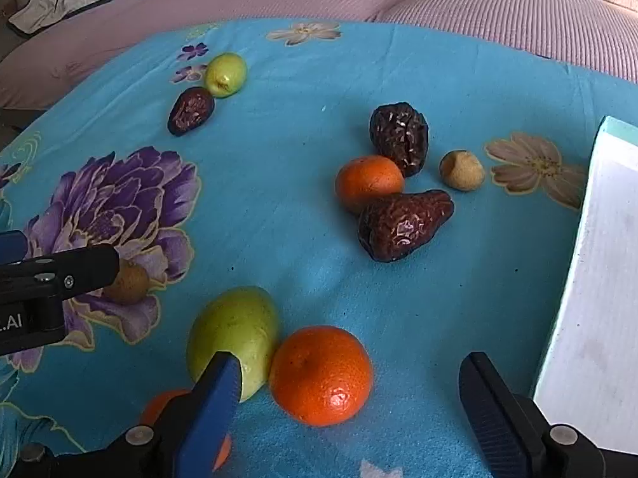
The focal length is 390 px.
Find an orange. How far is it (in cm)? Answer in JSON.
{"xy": [321, 375], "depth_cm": 13.2}
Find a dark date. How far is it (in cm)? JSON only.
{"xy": [400, 136], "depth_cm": 22.4}
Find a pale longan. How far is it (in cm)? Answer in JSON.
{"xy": [462, 169], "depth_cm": 20.9}
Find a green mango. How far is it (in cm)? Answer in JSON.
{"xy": [233, 329], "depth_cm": 14.3}
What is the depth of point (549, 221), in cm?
20.0
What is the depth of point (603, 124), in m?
0.201
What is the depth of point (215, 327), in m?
0.143
